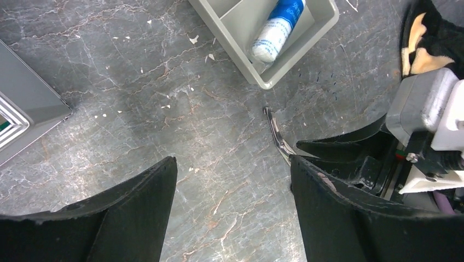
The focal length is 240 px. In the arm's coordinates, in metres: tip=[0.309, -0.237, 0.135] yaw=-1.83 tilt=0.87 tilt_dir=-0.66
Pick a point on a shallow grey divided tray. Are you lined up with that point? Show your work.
Shallow grey divided tray: pixel (234, 18)
Spot straight below the gripper: (186, 138)
Error right in the image ≈ 0.057 m
Error up in the image ≈ 0.134 m
Image right, in the arm's axes = (cos(yaw), sin(yaw)) = (cos(-1.83), sin(-1.83)) = (-0.256, -0.967)
Image up, in the arm's axes = (-sin(yaw), cos(yaw)) = (0.967, -0.256)
Move = error right * image right + error up * image up = 0.057 * (-0.256, -0.967) + 0.134 * (0.967, -0.256) = (0.115, -0.089) m
Goal = tip + move = (0.309, -0.237) + (0.115, -0.089) = (0.424, -0.326) m
Distance to move = sqrt(0.115^2 + (-0.089)^2) = 0.145 m
Lined up (within 0.02 m)? 0.145 >= 0.02, so no
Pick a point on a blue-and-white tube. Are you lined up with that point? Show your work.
Blue-and-white tube: pixel (266, 47)
Spot straight below the gripper: (186, 138)
Error right in the image ≈ 0.080 m
Error up in the image ≈ 0.098 m
Image right, in the arm's axes = (cos(yaw), sin(yaw)) = (cos(-1.83), sin(-1.83)) = (-0.256, -0.967)
Image up, in the arm's axes = (-sin(yaw), cos(yaw)) = (0.967, -0.256)
Move = error right * image right + error up * image up = 0.080 * (-0.256, -0.967) + 0.098 * (0.967, -0.256) = (0.074, -0.102) m
Goal = tip + move = (0.309, -0.237) + (0.074, -0.102) = (0.383, -0.339) m
Distance to move = sqrt(0.074^2 + (-0.102)^2) = 0.126 m
Lined up (within 0.02 m)? 0.126 >= 0.02, so no
